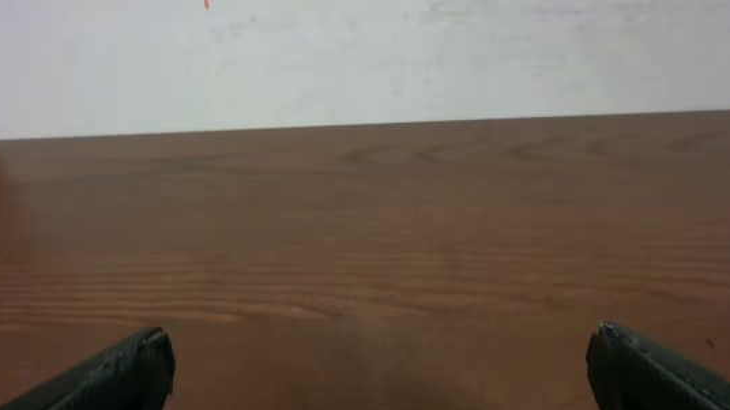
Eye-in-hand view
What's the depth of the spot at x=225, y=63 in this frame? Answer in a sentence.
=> It's 23 in away.
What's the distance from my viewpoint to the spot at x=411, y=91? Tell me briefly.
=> Around 23 in.
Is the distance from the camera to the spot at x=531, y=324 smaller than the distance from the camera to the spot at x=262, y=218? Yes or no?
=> yes
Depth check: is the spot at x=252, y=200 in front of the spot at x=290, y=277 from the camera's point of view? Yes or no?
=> no
